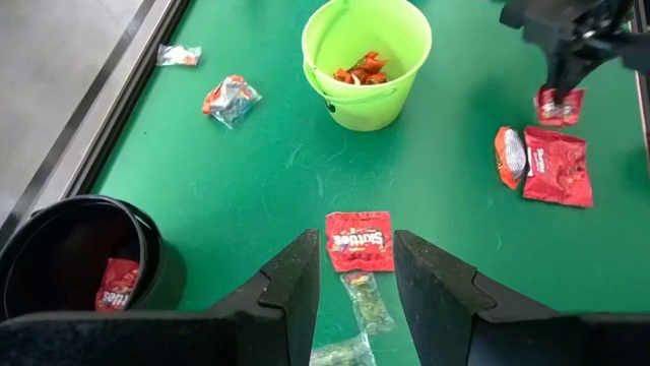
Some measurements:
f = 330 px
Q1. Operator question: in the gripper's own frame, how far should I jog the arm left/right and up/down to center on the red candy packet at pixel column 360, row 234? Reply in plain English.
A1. In the tool frame, pointing the fingers straight at the red candy packet at pixel column 360, row 234 calls for a shift of 27 mm right and 133 mm down.

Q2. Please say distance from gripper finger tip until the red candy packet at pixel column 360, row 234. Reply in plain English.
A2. The Euclidean distance from the gripper fingertips to the red candy packet at pixel column 360, row 234 is 288 mm.

